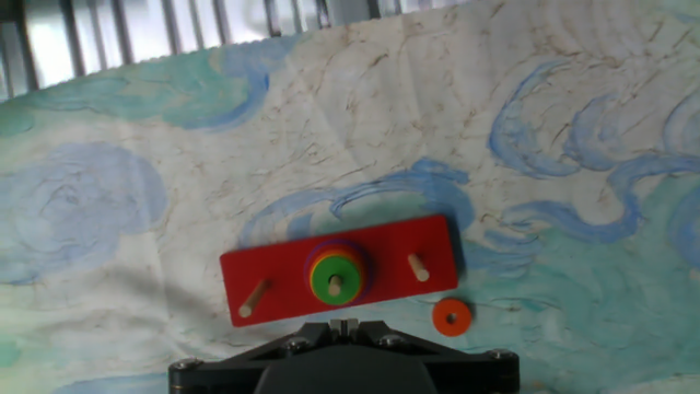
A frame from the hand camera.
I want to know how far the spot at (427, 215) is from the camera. approx. 39.0 cm
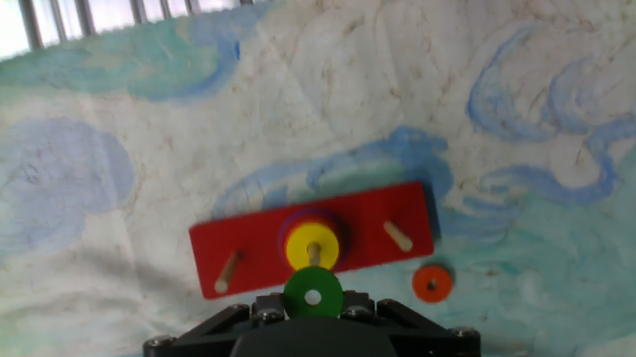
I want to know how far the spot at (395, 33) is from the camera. approx. 34.7 cm
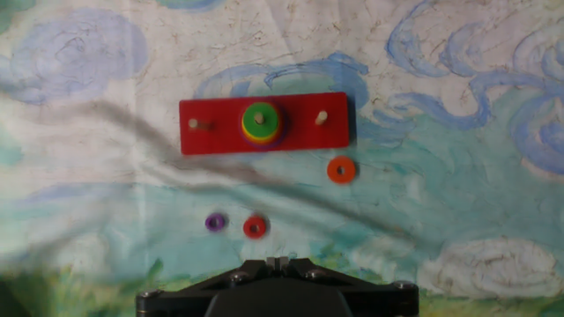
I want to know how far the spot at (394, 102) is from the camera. approx. 42.6 cm
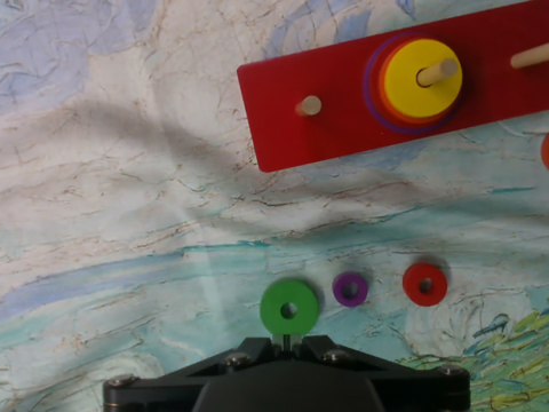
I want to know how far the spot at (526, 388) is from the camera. approx. 30.5 cm
